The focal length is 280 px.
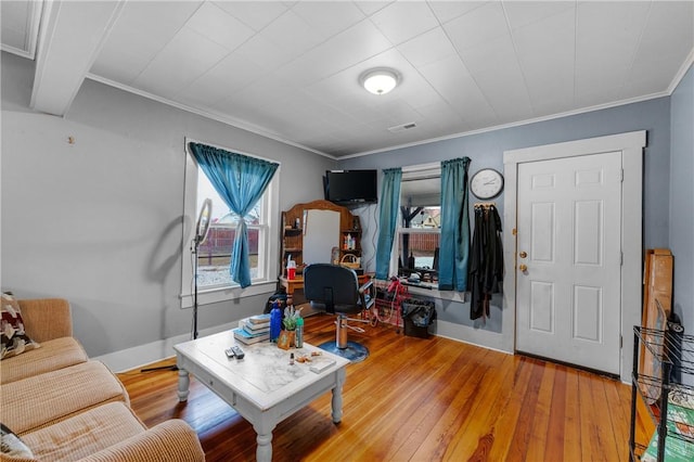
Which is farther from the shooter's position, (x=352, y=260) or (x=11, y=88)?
(x=352, y=260)

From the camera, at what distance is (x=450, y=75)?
7.32ft

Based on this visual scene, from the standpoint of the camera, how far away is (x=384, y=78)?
87.3 inches

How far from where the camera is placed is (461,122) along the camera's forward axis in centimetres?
313

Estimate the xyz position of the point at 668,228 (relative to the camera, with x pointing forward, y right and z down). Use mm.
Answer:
(2348, 2652, -22)

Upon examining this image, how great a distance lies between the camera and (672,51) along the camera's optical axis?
1.87m

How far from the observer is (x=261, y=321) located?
6.99ft

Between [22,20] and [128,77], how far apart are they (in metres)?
0.61

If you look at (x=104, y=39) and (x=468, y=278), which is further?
(x=468, y=278)

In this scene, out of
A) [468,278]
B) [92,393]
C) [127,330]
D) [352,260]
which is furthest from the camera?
[352,260]

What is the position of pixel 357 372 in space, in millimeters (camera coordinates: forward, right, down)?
(2531, 92, 1259)

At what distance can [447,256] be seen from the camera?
11.4 ft

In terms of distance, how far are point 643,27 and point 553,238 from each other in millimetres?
1786

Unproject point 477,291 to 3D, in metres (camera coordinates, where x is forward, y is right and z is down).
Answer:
(3.17, 1.45, 0.67)

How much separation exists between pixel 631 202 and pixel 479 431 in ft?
7.68

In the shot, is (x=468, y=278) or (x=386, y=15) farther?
(x=468, y=278)

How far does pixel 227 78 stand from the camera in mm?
2354

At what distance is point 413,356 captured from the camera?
291 centimetres

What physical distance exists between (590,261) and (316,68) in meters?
3.03

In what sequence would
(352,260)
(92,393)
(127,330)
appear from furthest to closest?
(352,260), (127,330), (92,393)

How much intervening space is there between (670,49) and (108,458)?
355cm

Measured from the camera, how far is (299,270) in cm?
388

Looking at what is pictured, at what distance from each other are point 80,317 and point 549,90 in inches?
170
